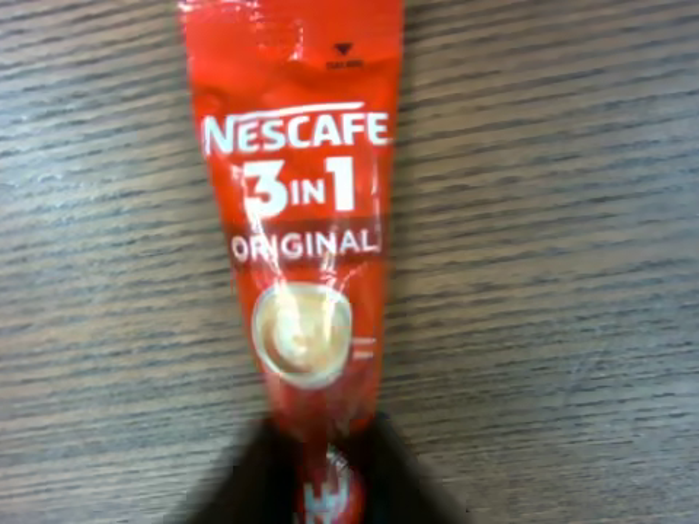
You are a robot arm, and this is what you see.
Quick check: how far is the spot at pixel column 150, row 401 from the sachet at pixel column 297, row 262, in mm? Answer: ~48 millimeters
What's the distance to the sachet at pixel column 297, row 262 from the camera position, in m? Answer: ~0.075 meters
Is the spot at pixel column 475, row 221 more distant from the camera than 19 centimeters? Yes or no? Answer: No
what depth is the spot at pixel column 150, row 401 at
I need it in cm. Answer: ~9.5 centimeters
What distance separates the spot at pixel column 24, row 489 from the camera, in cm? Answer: ~9.9 centimeters
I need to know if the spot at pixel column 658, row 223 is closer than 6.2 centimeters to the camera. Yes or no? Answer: No
